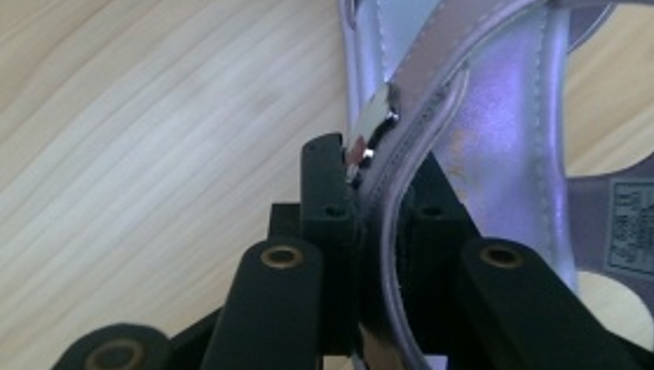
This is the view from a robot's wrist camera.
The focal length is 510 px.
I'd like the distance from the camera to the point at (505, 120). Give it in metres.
Its depth is about 0.121 metres.
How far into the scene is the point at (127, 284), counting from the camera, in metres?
Estimated at 0.168 metres.
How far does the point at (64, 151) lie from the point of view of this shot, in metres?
0.167 metres from the camera.
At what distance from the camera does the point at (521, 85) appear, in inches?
Its depth is about 4.7 inches.
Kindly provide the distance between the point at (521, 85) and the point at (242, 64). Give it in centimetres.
Roughly 9.1 centimetres.
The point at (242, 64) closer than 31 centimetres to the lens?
yes
